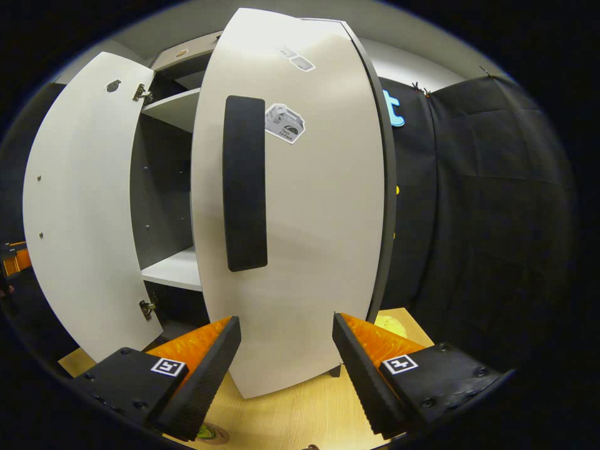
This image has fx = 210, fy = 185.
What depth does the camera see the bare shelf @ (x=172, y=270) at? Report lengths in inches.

Roughly 15.0 inches.

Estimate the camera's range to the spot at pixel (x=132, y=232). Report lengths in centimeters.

It's 31.5 centimeters away.

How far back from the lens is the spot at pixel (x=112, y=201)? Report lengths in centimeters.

Looks like 25.5 centimeters.

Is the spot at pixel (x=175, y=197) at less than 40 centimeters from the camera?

nope

